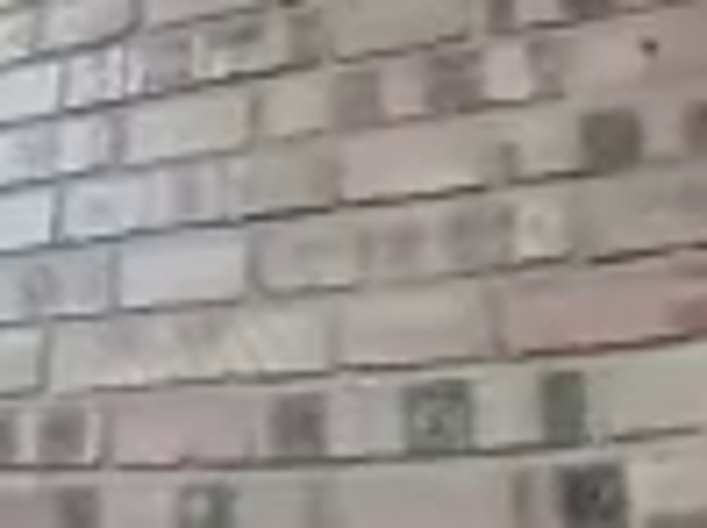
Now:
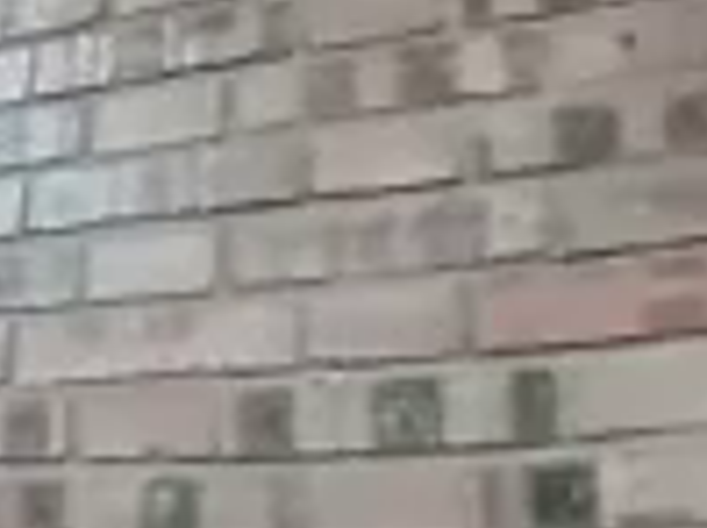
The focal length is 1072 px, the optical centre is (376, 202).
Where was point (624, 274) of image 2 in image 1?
[651, 277]
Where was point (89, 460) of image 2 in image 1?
[123, 466]
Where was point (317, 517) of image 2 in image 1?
[350, 519]
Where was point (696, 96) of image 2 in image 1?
out of view
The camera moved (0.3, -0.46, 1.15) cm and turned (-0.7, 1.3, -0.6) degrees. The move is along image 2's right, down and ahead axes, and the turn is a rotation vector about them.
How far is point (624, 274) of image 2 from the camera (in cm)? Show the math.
In image 1: (651, 277)
Lens distortion: small
Corrected for the turn = (651, 277) rotated by (0.7, -1.3, 0.6) degrees = (624, 266)
Shift in y = 266 - 274 = -8 px, too small to triangulate
Estimated depth ~ 69.6 cm
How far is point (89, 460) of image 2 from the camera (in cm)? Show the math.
In image 1: (123, 466)
Lens distortion: too large to triangulate
Estimated depth ~ 77.6 cm
